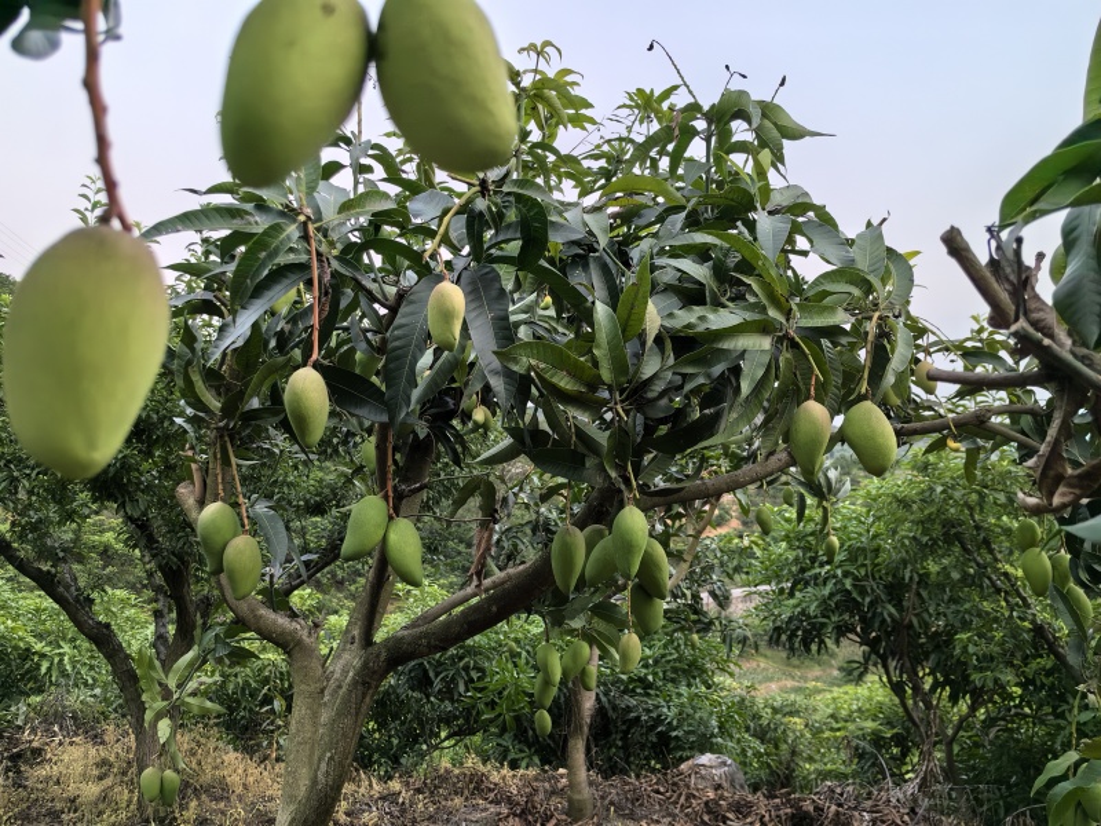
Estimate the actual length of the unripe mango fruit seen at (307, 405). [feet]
0.3
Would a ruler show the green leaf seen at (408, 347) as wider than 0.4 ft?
No.
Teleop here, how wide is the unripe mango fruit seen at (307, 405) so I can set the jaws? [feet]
0.2
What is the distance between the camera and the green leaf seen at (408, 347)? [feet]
5.2
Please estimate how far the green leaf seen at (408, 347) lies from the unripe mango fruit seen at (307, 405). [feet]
0.7
